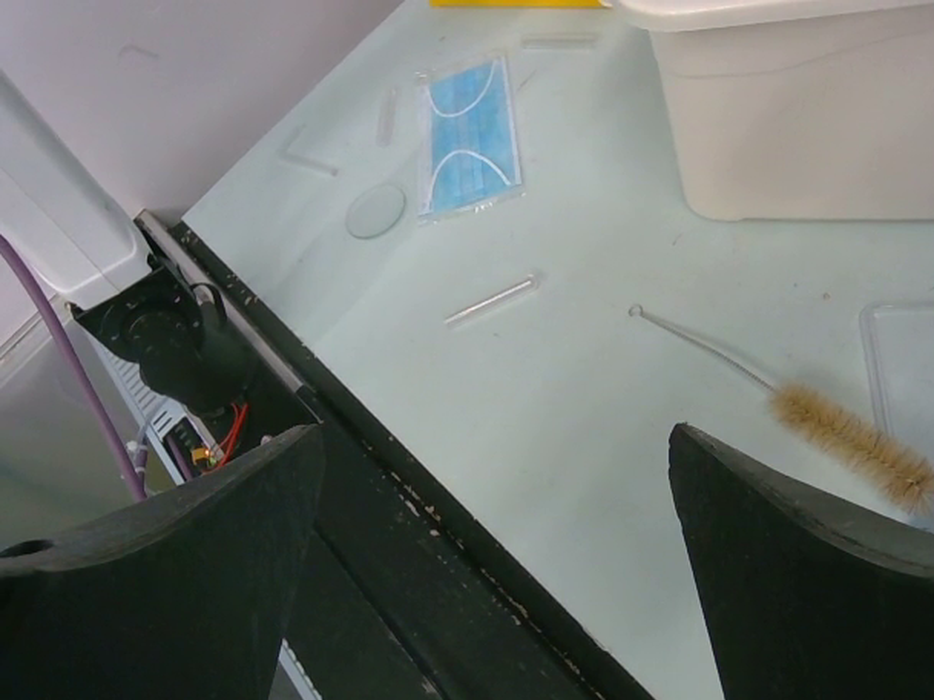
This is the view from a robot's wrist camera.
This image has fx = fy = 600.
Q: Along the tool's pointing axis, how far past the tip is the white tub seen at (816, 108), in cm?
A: 21.9 cm.
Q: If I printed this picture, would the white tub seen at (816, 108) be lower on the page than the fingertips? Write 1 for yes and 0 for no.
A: 0.
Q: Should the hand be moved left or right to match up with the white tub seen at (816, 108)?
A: Right.
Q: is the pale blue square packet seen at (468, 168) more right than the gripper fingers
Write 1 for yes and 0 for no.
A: 0
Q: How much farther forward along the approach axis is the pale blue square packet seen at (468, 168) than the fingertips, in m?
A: 0.391 m.
